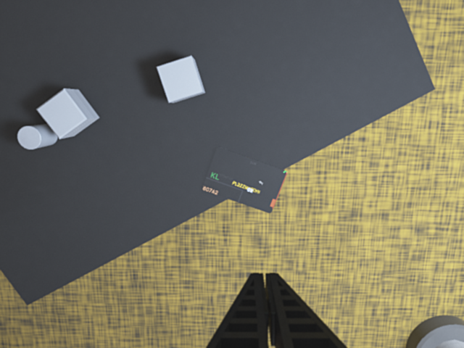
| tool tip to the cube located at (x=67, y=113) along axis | 19.7 centimeters |
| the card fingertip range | 23.9 centimeters |
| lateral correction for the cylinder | left 21.8 centimeters |
